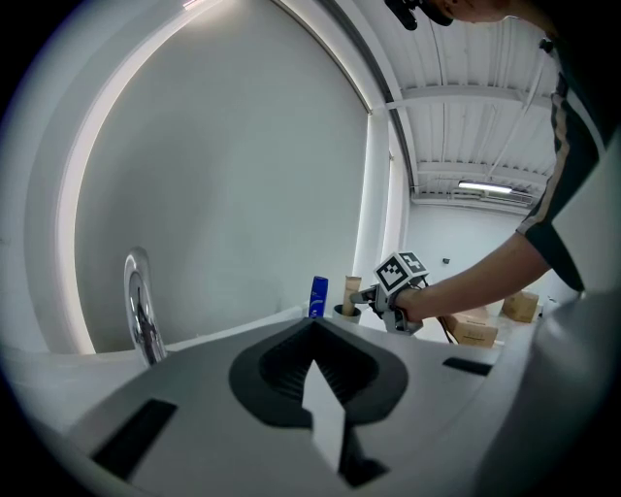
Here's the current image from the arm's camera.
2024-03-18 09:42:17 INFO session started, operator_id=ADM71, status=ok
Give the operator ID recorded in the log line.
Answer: The operator ID recorded is ADM71.
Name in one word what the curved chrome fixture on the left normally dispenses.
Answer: Water
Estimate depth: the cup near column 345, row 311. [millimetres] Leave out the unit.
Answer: 393
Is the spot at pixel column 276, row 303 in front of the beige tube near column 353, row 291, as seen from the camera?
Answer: No
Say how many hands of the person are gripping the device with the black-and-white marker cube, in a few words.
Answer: Just one hand.
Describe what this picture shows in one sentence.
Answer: A fisheye view shows a chrome faucet in front of a big mirror-like panel, a blue tube and a beige tube near a small cup, and a person's arm holding a gripper device with a marker cube on it.
